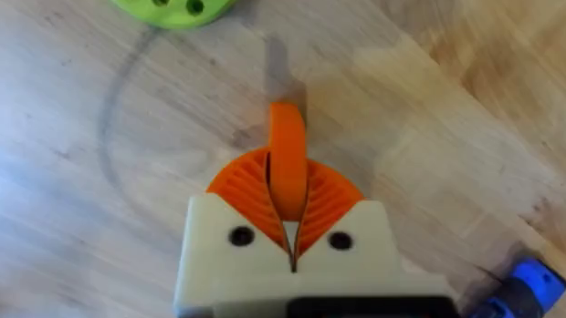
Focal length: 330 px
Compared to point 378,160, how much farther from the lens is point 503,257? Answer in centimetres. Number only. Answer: 5.3
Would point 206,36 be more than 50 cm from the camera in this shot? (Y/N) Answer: N.
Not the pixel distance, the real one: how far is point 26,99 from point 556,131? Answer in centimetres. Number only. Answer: 39.4
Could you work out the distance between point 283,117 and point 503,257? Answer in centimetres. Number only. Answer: 26.6
